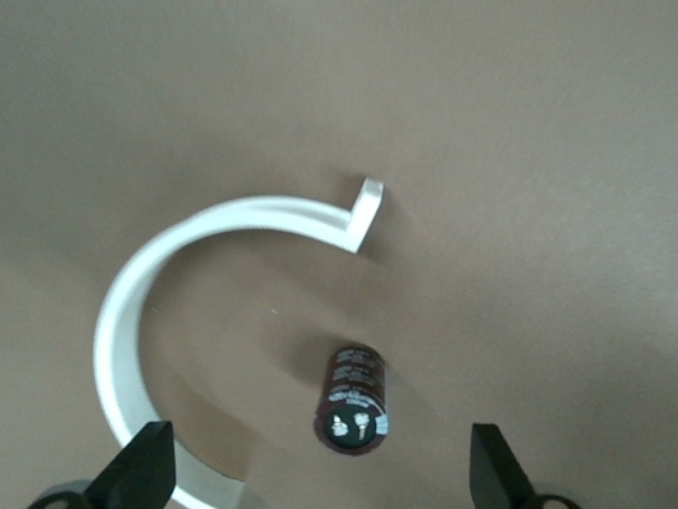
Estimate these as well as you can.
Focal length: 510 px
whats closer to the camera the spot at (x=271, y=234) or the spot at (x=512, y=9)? The spot at (x=512, y=9)
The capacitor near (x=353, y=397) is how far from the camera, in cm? 19.3 cm
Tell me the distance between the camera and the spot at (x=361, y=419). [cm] 19.4 cm
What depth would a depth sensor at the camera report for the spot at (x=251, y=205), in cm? 21.6 cm
